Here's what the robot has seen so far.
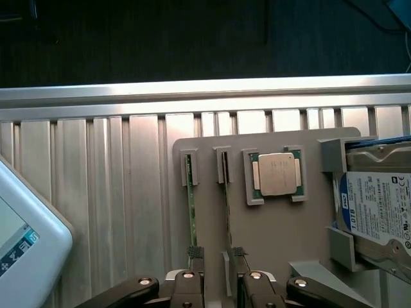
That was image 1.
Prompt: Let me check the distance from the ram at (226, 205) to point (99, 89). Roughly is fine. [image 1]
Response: 7 inches

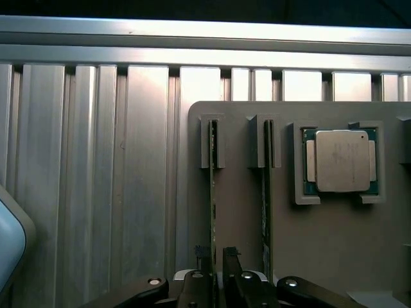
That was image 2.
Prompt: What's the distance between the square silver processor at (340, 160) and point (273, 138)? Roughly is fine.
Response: 2 inches

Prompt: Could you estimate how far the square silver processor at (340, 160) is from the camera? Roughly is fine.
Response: 7 inches

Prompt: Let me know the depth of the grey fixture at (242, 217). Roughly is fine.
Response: 7 inches

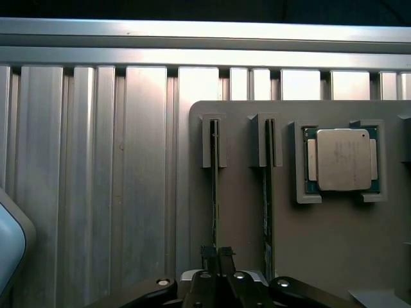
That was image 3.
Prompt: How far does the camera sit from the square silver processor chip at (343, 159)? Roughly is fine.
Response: 7 inches

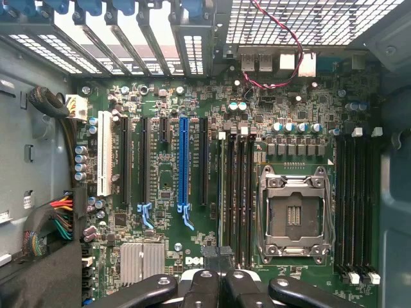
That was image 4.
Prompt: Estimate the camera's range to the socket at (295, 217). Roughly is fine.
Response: 11 inches

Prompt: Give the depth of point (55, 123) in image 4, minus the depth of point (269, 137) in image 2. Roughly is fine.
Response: 3 inches

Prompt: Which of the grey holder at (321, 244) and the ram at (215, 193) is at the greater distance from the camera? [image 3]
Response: the grey holder

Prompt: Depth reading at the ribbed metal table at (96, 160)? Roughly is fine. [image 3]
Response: 7 inches

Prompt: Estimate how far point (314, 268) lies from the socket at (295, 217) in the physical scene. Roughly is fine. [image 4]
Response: 2 inches

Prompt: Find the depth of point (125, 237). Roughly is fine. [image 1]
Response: 11 inches

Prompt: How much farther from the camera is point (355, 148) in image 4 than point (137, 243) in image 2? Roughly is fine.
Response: 3 inches

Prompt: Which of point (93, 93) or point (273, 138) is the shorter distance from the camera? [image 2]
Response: point (273, 138)

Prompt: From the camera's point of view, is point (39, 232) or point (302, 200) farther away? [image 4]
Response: point (302, 200)

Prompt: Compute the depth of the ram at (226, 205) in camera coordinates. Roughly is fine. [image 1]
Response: 10 inches

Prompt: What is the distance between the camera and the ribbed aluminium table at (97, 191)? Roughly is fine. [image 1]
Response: 11 inches

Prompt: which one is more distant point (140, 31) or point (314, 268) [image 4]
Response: point (314, 268)

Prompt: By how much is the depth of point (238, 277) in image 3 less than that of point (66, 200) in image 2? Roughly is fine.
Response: 4 inches

